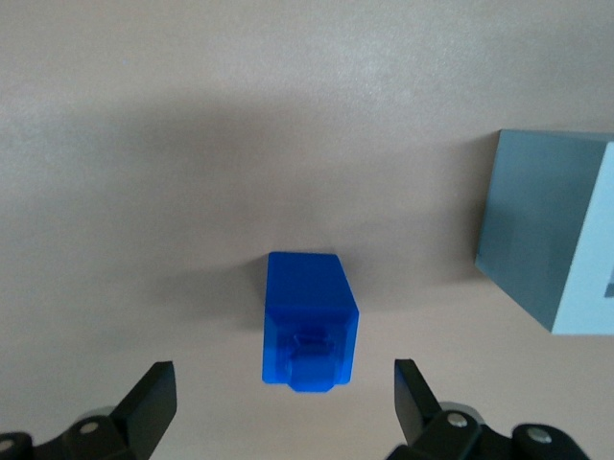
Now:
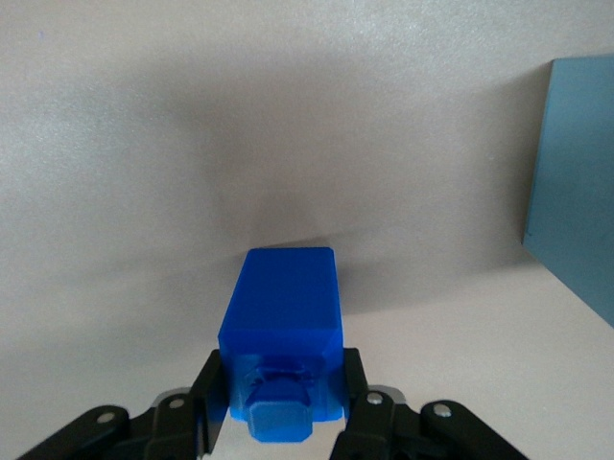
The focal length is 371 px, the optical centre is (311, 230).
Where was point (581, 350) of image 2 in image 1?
[514, 353]
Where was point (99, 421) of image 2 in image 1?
on the gripper
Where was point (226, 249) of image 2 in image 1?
[243, 249]
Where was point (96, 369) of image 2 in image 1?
[105, 351]
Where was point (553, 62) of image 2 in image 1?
[500, 131]
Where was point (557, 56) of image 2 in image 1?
[503, 127]
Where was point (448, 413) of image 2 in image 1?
on the gripper
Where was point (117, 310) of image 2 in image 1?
[137, 295]
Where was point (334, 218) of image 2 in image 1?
[334, 230]
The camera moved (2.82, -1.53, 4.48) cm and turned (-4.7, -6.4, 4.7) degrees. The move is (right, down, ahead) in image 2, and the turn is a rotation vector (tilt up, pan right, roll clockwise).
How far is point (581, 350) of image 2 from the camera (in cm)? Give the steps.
In image 1: (514, 353)
Lens distortion: small
Corrected for the turn = (514, 353) rotated by (4.7, 6.4, -4.7) degrees = (575, 308)
Shift in y = 308 − 350 = -42 px
Pixels from centre = 308 − 230 = 78 px
Depth = (focal length × move down − pixels from centre × move ahead) ÷ shift = (371 × (-1.53) − 78 × 4.48) ÷ (-42) = (-567.63 − 349.44) ÷ (-42) = -917.07 ÷ (-42) = 21.8 cm
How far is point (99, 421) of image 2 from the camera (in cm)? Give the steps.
In image 1: it moves with the camera, so can't triangulate
Depth ≈ 9.8 cm
